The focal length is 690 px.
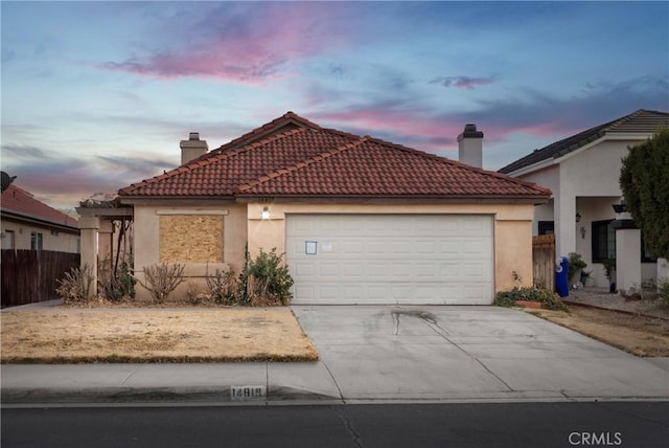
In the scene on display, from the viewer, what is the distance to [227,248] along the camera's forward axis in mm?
18156

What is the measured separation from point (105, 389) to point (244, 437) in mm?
2641

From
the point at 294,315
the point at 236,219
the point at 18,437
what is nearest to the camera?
the point at 18,437

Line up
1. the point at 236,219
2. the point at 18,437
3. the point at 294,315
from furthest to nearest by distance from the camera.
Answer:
the point at 236,219, the point at 294,315, the point at 18,437

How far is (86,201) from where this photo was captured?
19156mm

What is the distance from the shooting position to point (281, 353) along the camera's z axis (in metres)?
10.8

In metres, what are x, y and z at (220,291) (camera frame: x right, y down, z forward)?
(-2.87, 1.69, 17.25)

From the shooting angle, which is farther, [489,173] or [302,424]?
[489,173]

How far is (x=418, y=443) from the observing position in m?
6.95

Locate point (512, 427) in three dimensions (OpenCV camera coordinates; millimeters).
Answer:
(1983, 2263, 7648)

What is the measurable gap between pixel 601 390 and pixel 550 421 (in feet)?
6.50

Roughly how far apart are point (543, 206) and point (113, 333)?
18638 millimetres

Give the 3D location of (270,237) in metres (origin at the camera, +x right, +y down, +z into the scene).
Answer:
(-1.65, 0.33, 17.61)

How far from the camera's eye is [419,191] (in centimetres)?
1784

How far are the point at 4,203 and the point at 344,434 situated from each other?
832 inches

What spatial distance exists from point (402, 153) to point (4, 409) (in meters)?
14.1

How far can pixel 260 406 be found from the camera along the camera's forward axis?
28.2ft

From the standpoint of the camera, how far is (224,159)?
20.0m

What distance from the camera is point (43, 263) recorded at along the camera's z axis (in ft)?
68.8

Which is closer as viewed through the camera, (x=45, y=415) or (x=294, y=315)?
(x=45, y=415)

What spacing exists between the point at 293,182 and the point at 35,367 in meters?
9.15

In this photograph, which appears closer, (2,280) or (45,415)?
(45,415)

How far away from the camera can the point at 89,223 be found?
18859 millimetres
